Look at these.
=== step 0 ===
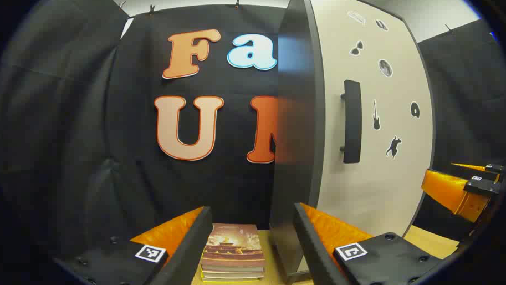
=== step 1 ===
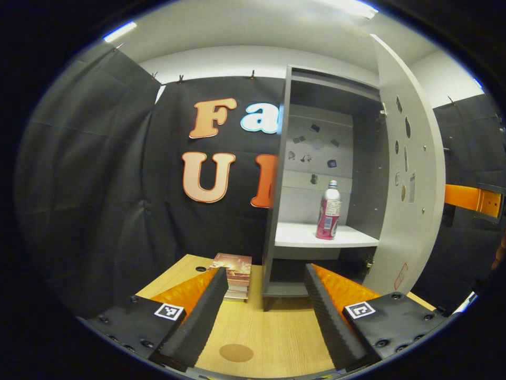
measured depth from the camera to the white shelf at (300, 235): 19.3 in.
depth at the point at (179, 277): 25.1 in.
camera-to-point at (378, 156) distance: 18.6 in.
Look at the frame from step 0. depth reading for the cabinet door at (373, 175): 11.2 in.
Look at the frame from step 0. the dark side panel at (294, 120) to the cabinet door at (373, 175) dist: 9.3 in.
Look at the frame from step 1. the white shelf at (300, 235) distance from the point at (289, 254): 10.1 in.
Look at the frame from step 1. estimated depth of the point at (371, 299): 2.6 in.
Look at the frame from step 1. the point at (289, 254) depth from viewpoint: 27.0 in.
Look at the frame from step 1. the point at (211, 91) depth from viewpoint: 36.6 in.
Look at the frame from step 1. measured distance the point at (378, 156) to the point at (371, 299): 23.2 in.
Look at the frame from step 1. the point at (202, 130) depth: 36.2 in.
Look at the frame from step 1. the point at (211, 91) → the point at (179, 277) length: 49.0 in.
